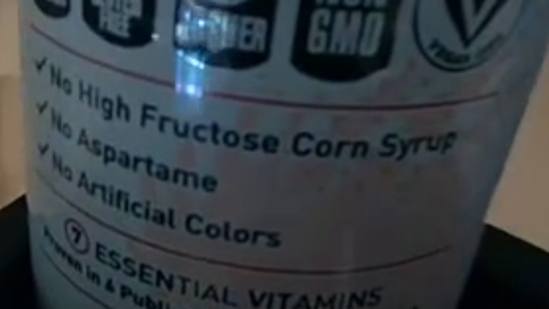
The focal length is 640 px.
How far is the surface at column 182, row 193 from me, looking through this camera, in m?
About 0.061 m
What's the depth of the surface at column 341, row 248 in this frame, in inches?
About 2.5 in
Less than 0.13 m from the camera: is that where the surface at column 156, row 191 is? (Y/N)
Y
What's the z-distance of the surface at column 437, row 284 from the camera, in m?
About 0.075 m
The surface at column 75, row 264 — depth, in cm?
About 7.0 cm
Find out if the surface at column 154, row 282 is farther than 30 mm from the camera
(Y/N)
Y
